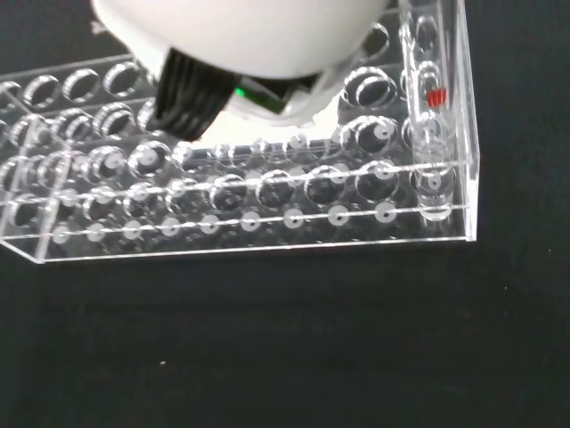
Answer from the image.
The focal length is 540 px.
Q: is the spot at (185, 371) more distant from the lens than the spot at (132, 229)
A: No
B: Yes
A: A
Q: Camera distance of the spot at (30, 103)?
A: 11.5 inches
B: 19.3 inches
C: 4.0 inches
D: 6.8 inches
A: A
Q: The spot at (28, 69) is less than 10 inches from camera, true?
A: Yes
B: No
A: B
Q: Camera distance of the spot at (241, 392)?
A: 4.6 inches
B: 9.9 inches
A: B
Q: i need the depth for the spot at (290, 288)
A: 5.6 inches
B: 3.0 inches
C: 10.6 inches
D: 1.6 inches
A: C
